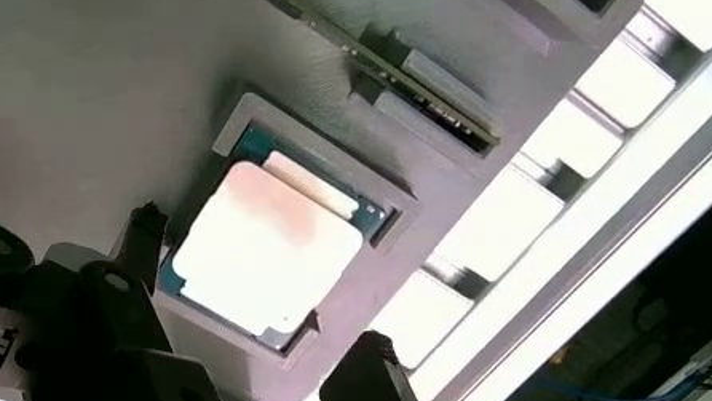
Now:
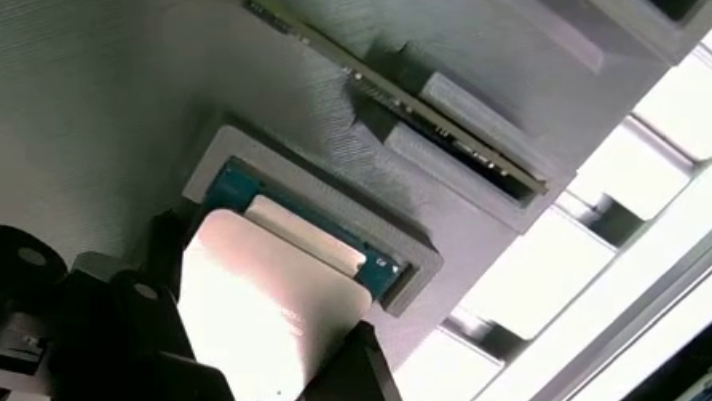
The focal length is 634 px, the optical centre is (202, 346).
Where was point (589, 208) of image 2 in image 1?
[544, 170]
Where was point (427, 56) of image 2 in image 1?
[409, 39]
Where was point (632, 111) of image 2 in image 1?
[574, 86]
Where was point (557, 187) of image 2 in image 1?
[511, 143]
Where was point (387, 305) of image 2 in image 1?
[375, 245]
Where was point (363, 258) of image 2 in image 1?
[356, 205]
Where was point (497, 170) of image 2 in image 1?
[462, 128]
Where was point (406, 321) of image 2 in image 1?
[391, 263]
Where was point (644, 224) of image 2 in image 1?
[586, 182]
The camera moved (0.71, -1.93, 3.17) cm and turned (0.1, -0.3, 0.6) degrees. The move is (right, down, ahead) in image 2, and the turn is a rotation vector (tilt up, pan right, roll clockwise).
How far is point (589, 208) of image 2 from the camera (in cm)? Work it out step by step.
Match in image 1: (544, 170)
Lens distortion: small
Corrected for the turn = (544, 170) rotated by (-0.1, 0.3, -0.6) degrees = (546, 167)
Parallax in x = 546 - 589 = -43 px
Pixels from centre = 546 - 202 = 344 px
Depth = (focal length · move right - pixels from centre · move ahead) / parallax = (634 · 0.71 - 344 · 3.17) / (-43) = (450.14 - 1090.48) / (-43) = -640.34 / (-43) = 14.9 cm
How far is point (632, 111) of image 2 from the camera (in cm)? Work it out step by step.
Match in image 1: (574, 86)
Lens distortion: too large to triangulate
Depth ≈ 13.0 cm
